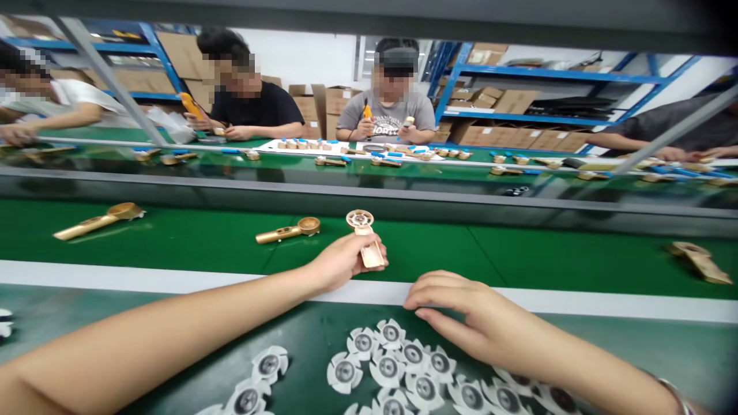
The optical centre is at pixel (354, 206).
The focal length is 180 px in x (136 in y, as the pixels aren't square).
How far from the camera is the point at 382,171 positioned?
3.548ft

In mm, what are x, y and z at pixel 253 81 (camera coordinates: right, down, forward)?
(-502, -826, 892)

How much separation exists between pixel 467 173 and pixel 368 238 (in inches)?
30.14

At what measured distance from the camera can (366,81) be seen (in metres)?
2.06

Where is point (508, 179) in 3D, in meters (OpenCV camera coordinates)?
(0.656, -0.149, 0.755)

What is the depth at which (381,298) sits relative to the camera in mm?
262

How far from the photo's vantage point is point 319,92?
5.859 ft

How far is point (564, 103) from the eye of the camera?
5.980ft

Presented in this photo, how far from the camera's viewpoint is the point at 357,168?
3.667 ft

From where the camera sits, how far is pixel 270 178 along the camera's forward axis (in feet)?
4.27

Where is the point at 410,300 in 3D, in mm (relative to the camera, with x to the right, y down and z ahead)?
(65, 142, 203)

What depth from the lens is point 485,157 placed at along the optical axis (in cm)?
85.6

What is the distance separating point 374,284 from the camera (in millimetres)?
270
